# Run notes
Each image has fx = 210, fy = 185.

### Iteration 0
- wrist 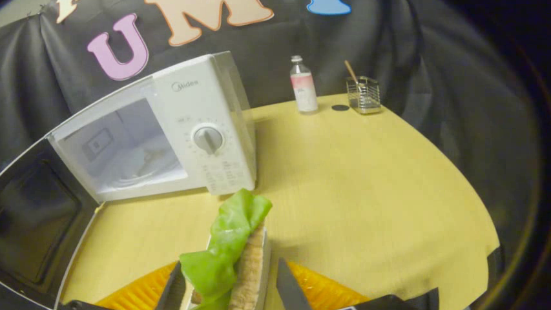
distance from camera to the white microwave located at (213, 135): 27.2 cm
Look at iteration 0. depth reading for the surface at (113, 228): 30.5 cm
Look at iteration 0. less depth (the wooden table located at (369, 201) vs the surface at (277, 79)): The wooden table located at (369, 201)

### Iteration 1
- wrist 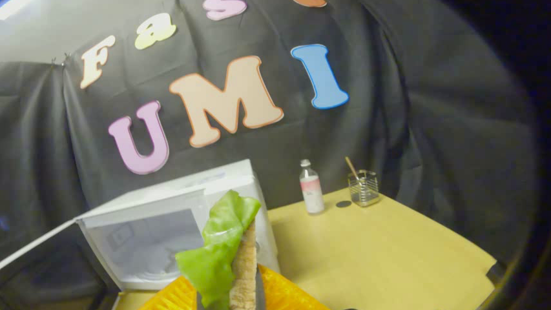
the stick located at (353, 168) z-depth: 66.2 cm
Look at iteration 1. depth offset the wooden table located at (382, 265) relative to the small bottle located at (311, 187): -30.8 cm
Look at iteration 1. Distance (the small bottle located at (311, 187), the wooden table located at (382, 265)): 34.8 cm
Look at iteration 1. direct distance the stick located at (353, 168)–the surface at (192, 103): 61.8 cm
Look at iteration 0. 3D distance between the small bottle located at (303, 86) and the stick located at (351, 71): 17.0 cm
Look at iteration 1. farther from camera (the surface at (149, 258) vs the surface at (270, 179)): The surface at (270, 179)
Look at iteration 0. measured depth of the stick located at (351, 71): 54.1 cm
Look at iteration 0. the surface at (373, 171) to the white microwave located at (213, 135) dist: 27.3 cm
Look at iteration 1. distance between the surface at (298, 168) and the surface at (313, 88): 33.7 cm
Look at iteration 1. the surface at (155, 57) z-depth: 67.2 cm
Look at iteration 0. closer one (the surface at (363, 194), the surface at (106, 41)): The surface at (363, 194)
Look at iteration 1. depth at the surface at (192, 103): 69.0 cm
